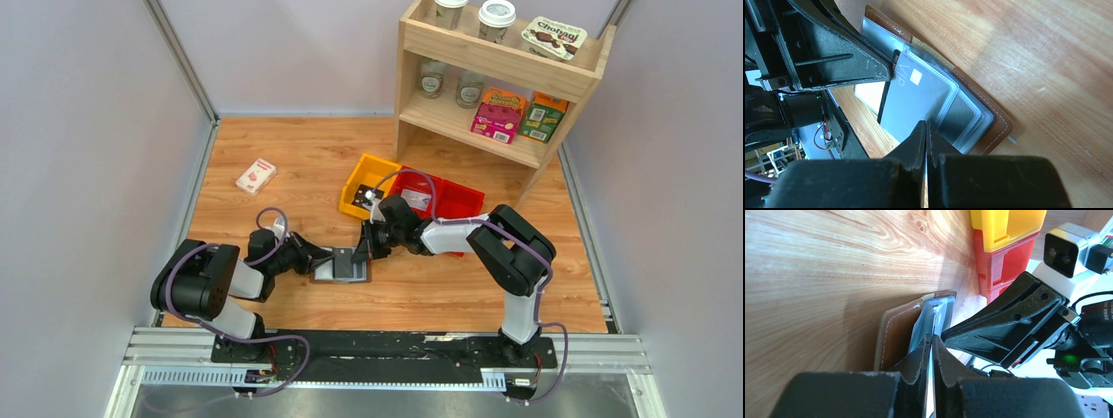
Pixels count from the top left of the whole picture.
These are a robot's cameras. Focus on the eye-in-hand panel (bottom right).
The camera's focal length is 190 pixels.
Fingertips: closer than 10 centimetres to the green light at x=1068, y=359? No
